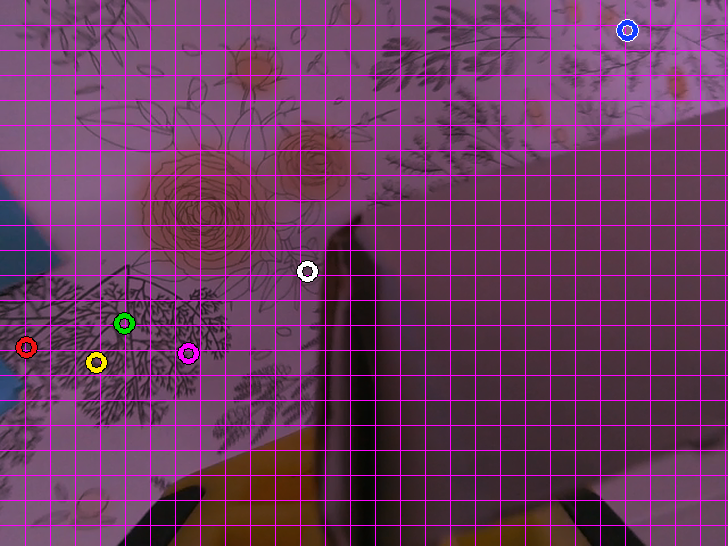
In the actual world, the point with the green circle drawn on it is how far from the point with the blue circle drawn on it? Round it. The direct distance between the point with the green circle drawn on it and the point with the blue circle drawn on it works out to 30 centimetres.
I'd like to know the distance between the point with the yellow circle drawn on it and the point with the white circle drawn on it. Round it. The distance from the point with the yellow circle drawn on it to the point with the white circle drawn on it is 7 centimetres.
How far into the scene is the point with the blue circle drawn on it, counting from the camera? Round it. In this image, the depth of the point with the blue circle drawn on it is roughly 25 centimetres.
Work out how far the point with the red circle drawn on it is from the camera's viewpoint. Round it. Measured from the camera, the point with the red circle drawn on it is 12 centimetres away.
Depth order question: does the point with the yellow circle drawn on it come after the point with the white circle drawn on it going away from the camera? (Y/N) N
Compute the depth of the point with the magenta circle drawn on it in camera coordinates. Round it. From the lens, the point with the magenta circle drawn on it is about 14 centimetres away.
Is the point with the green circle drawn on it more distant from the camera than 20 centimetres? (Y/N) N
